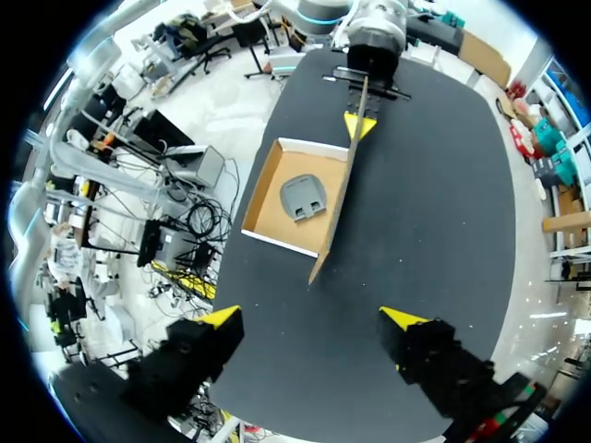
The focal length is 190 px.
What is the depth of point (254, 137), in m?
1.279
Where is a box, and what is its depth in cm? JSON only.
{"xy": [259, 189], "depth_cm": 34.9}
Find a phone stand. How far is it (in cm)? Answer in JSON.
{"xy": [302, 197], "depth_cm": 34.3}
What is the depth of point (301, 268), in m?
0.345
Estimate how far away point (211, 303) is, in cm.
113.0
